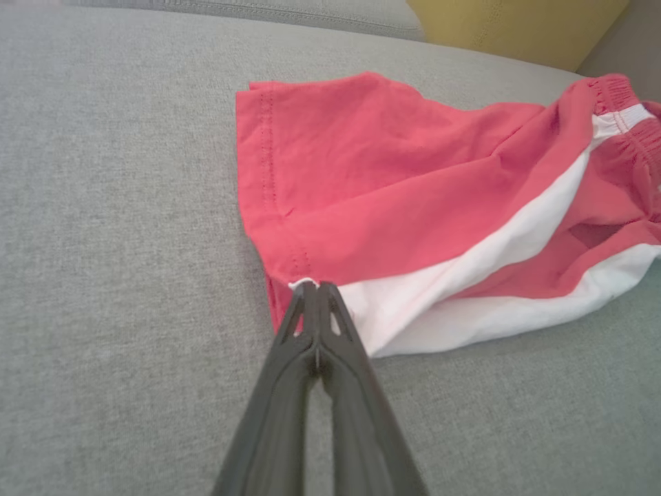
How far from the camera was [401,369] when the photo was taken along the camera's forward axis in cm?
13.9

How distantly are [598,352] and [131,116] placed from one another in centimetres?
28.1

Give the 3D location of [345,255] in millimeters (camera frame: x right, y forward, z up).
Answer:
(6, 135, -3)

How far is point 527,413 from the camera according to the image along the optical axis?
0.147m

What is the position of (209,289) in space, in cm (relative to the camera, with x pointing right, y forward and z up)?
(-4.9, 13.4, -1.7)

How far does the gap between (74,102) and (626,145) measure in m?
0.332

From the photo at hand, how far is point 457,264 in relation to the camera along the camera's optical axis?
5.54 inches

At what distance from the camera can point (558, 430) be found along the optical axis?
0.148 meters

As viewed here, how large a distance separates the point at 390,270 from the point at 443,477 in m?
0.082

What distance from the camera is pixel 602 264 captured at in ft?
0.598

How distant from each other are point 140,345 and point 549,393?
7.02 inches

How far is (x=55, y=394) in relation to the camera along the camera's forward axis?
10.0 cm

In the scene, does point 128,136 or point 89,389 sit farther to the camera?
point 128,136

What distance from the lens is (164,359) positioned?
11.5 cm

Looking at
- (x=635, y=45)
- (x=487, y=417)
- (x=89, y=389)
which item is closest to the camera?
(x=89, y=389)

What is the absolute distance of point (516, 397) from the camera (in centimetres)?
14.9

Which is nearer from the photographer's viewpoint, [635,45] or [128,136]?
[128,136]

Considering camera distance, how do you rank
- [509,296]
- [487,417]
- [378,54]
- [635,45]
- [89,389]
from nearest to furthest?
[89,389] < [487,417] < [509,296] < [378,54] < [635,45]

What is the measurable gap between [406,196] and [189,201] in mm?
101

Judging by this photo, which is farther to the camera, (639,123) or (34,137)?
(639,123)

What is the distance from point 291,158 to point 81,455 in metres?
0.142

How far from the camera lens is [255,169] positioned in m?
0.159

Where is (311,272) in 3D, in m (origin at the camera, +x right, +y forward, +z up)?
(-0.007, 0.128, -0.009)
